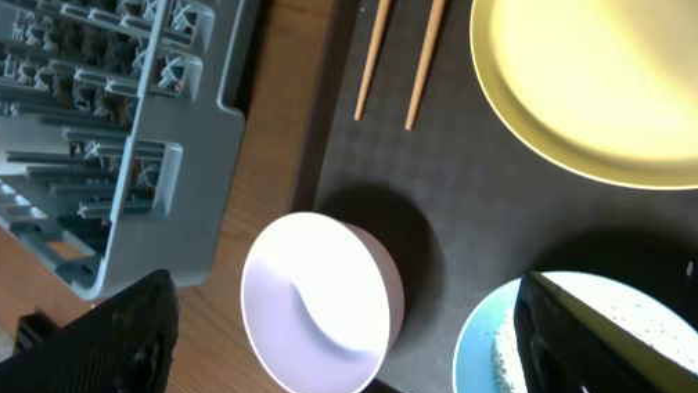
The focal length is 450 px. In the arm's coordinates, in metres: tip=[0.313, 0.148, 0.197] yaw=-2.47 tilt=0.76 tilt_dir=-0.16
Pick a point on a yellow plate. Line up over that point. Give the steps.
Yellow plate: pixel (629, 11)
Going straight down, the gripper lands at: (527, 237)
Gap right in the image ≈ 0.057 m
Gap up in the image ≈ 0.125 m
Image right, in the arm's axes = (cos(yaw), sin(yaw)) = (cos(-2.47), sin(-2.47)) = (-0.783, -0.622)
Image up, in the arm's axes = (-sin(yaw), cos(yaw)) = (0.622, -0.783)
Move = gap right × image right + gap up × image up = 0.057 × (-0.783, -0.622) + 0.125 × (0.622, -0.783) = (0.033, -0.133) m
Target = tip + move = (0.313, 0.148) + (0.033, -0.133) = (0.346, 0.015) m
Distance to move = √(0.033² + (-0.133)²) = 0.137 m
Lined up before the move (within 0.02 m)? 0.137 ≥ 0.02, so no
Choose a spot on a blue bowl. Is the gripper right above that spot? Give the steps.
Blue bowl: pixel (596, 288)
Going straight down, the gripper lands at: (527, 237)
Gap right in the image ≈ 0.037 m
Gap up in the image ≈ -0.018 m
Image right, in the arm's axes = (cos(yaw), sin(yaw)) = (cos(-2.47), sin(-2.47)) = (-0.783, -0.622)
Image up, in the arm's axes = (-sin(yaw), cos(yaw)) = (0.622, -0.783)
Move = gap right × image right + gap up × image up = 0.037 × (-0.783, -0.622) + (-0.018) × (0.622, -0.783) = (-0.040, -0.009) m
Target = tip + move = (0.313, 0.148) + (-0.040, -0.009) = (0.273, 0.139) m
Distance to move = √((-0.040)² + (-0.009)²) = 0.041 m
Lined up (within 0.02 m)? 0.041 ≥ 0.02, so no
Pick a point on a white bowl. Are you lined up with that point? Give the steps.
White bowl: pixel (321, 288)
Going straight down, the gripper lands at: (527, 237)
Gap right in the image ≈ -0.146 m
Gap up in the image ≈ -0.046 m
Image right, in the arm's axes = (cos(yaw), sin(yaw)) = (cos(-2.47), sin(-2.47)) = (-0.783, -0.622)
Image up, in the arm's axes = (-sin(yaw), cos(yaw)) = (0.622, -0.783)
Move = gap right × image right + gap up × image up = -0.146 × (-0.783, -0.622) + (-0.046) × (0.622, -0.783) = (0.086, 0.127) m
Target = tip + move = (0.313, 0.148) + (0.086, 0.127) = (0.399, 0.275) m
Distance to move = √(0.086² + 0.127²) = 0.153 m
Lined up (within 0.02 m)? 0.153 ≥ 0.02, so no
